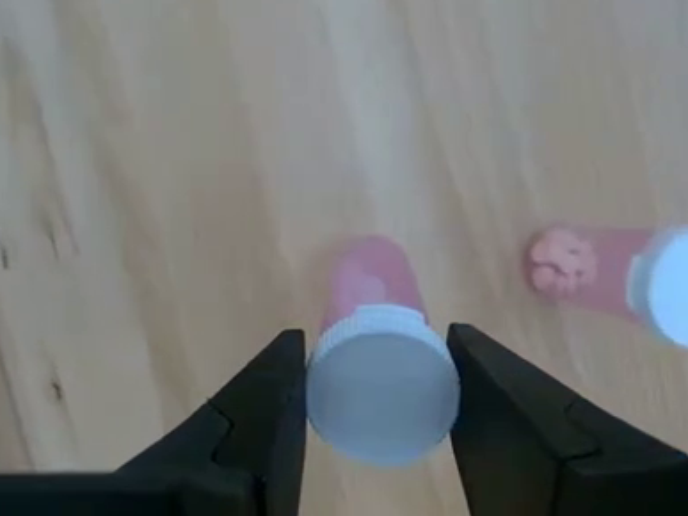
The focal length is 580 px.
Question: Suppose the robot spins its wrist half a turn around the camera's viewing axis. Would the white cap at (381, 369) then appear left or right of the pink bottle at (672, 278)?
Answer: Right

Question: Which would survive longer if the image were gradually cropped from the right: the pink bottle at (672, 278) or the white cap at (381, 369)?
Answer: The white cap

